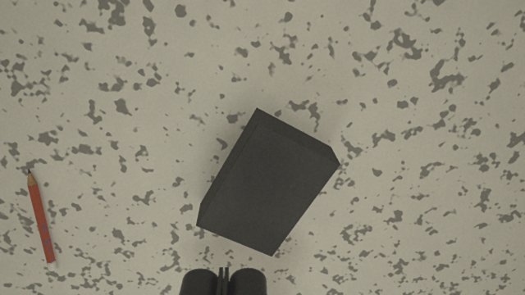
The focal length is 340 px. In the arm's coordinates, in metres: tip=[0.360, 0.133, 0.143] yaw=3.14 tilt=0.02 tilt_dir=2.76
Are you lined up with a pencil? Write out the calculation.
Pencil: pixel (41, 222)
Spot straight below the gripper: (235, 128)
Error right in the image ≈ -0.159 m
Error up in the image ≈ -0.078 m
Image right, in the arm's axes = (cos(yaw), sin(yaw)) = (cos(3.14), sin(3.14)) = (-1.000, 0.002)
Image up, in the arm's axes = (-sin(yaw), cos(yaw)) = (-0.002, -1.000)
Move = error right * image right + error up * image up = -0.159 * (-1.000, 0.002) + (-0.078) * (-0.002, -1.000) = (0.159, 0.078) m
Target = tip + move = (0.360, 0.133) + (0.159, 0.078) = (0.519, 0.211) m
Distance to move = sqrt(0.159^2 + 0.078^2) = 0.177 m
Lined up (within 0.02 m)? 0.177 >= 0.02, so no
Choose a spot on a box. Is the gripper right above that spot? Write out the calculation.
Box: pixel (266, 183)
Spot straight below the gripper: (235, 128)
Error right in the image ≈ 0.022 m
Error up in the image ≈ -0.030 m
Image right, in the arm's axes = (cos(yaw), sin(yaw)) = (cos(3.14), sin(3.14)) = (-1.000, 0.002)
Image up, in the arm's axes = (-sin(yaw), cos(yaw)) = (-0.002, -1.000)
Move = error right * image right + error up * image up = 0.022 * (-1.000, 0.002) + (-0.030) * (-0.002, -1.000) = (-0.022, 0.030) m
Target = tip + move = (0.360, 0.133) + (-0.022, 0.030) = (0.338, 0.163) m
Distance to move = sqrt((-0.022)^2 + 0.030^2) = 0.037 m
Lined up (within 0.02 m)? 0.037 >= 0.02, so no
